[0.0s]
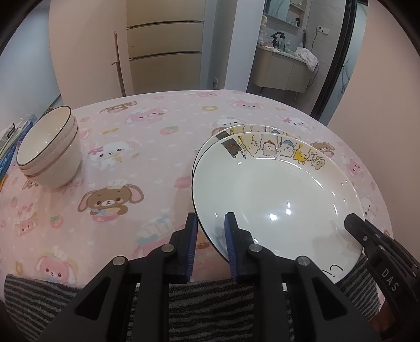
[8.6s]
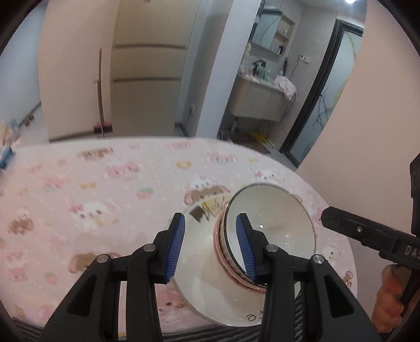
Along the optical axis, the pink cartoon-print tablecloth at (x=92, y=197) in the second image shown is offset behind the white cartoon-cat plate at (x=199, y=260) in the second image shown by 4.4 centimetres.
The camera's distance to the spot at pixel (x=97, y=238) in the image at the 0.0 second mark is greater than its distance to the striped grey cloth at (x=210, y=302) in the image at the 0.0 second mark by 4.1 centimetres.
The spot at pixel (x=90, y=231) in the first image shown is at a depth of 14.5 centimetres.
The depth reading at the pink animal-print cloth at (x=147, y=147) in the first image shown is 24.0 centimetres.
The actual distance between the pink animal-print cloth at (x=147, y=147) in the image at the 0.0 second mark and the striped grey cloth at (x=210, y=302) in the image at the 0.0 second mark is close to 22.5 centimetres.
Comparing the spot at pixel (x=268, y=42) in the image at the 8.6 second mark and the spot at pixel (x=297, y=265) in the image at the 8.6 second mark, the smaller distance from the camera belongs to the spot at pixel (x=297, y=265) in the image at the 8.6 second mark.
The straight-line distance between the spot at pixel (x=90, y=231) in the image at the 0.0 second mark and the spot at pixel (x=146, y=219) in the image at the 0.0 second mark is 7.6 centimetres.
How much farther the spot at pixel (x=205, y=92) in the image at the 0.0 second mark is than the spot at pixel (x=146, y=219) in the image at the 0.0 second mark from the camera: 22.1 centimetres.
